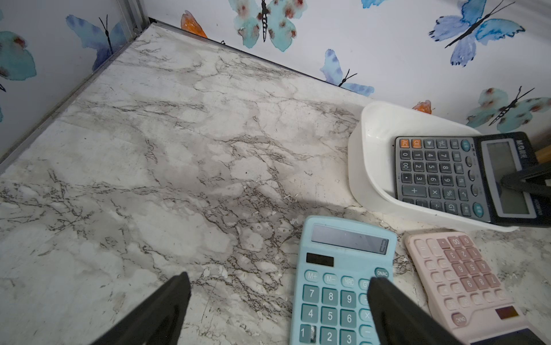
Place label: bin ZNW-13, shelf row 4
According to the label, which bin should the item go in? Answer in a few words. Bin ZNW-13
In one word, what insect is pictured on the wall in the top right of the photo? Butterfly
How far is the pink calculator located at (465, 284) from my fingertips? 12.1 inches
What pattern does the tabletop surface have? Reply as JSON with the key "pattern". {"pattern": "marbled"}
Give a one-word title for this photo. Calculators
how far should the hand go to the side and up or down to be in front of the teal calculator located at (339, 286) Right: 2.7 inches / down: 4.5 inches
